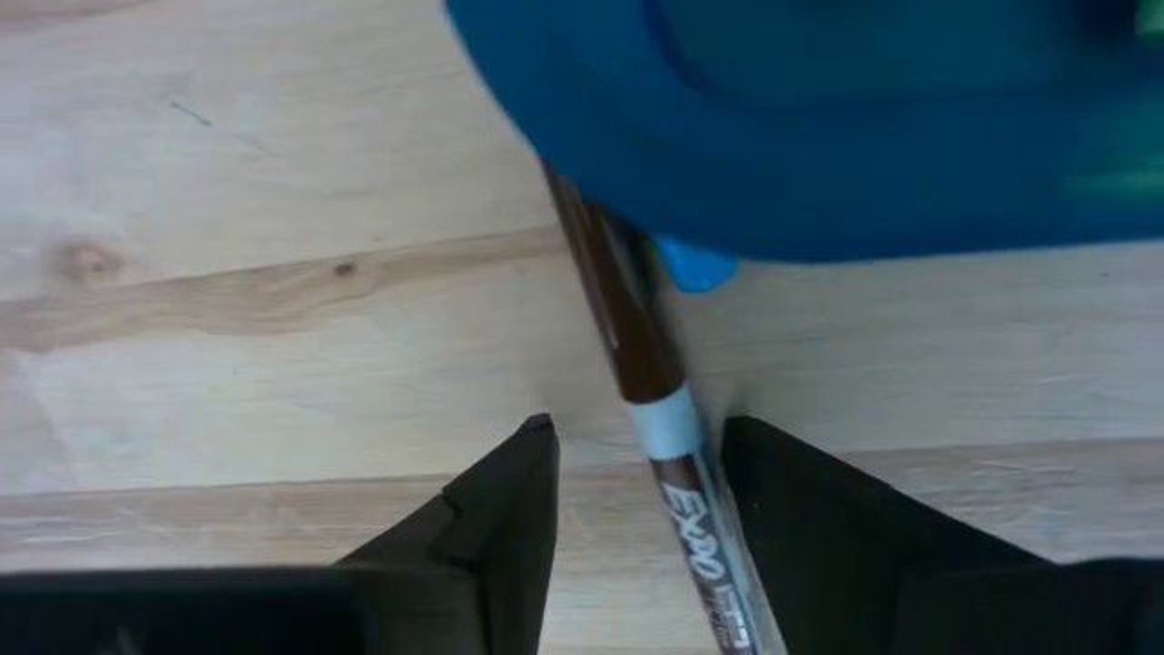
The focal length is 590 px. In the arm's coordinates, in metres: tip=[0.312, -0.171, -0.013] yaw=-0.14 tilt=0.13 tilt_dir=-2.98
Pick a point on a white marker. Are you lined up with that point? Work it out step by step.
White marker: pixel (682, 519)
Spot straight below the gripper: (641, 436)
Gap right in the image ≈ 0.008 m
Gap up in the image ≈ -0.012 m
Image right, in the arm's axes = (cos(yaw), sin(yaw)) = (cos(-0.14), sin(-0.14)) = (0.990, -0.140)
Image up, in the arm's axes = (-sin(yaw), cos(yaw)) = (0.140, 0.990)
Move = gap right × image right + gap up × image up = 0.008 × (0.990, -0.140) + (-0.012) × (0.140, 0.990) = (0.006, -0.013) m
Goal = tip + move = (0.312, -0.171) + (0.006, -0.013) = (0.318, -0.184) m
Distance to move = √(0.006² + (-0.013)²) = 0.014 m
Lined up (within 0.02 m)? 0.014 < 0.02, so yes
